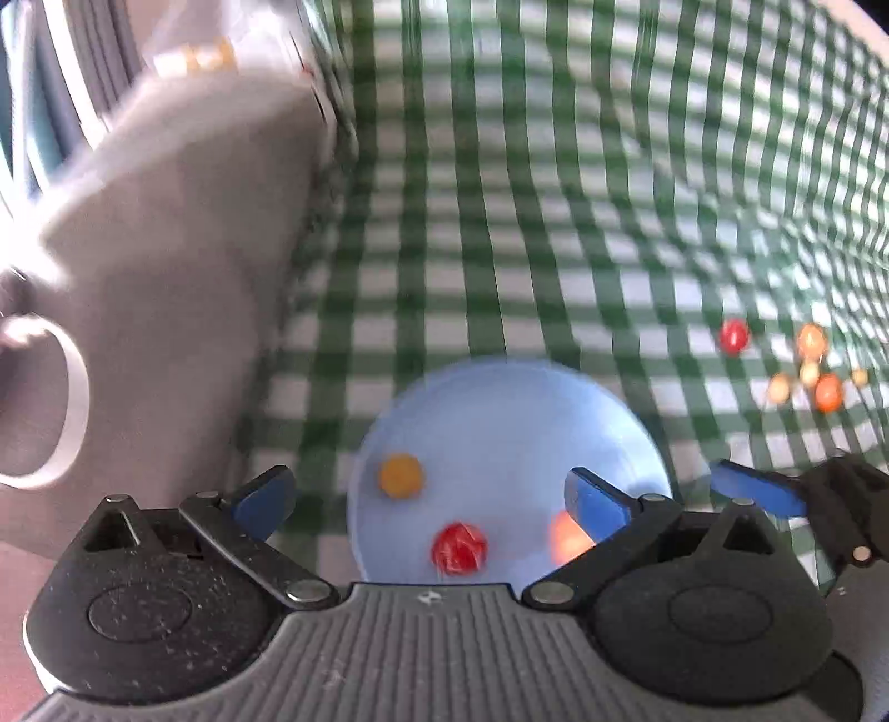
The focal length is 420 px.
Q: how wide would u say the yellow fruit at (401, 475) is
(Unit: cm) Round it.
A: 3 centimeters.
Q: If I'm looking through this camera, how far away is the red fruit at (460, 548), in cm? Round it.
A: 20 centimeters.
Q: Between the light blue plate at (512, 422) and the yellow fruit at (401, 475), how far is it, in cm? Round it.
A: 8 centimeters.
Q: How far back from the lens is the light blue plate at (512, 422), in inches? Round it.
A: 11 inches.
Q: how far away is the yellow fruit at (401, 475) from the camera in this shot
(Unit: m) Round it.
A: 0.23 meters.
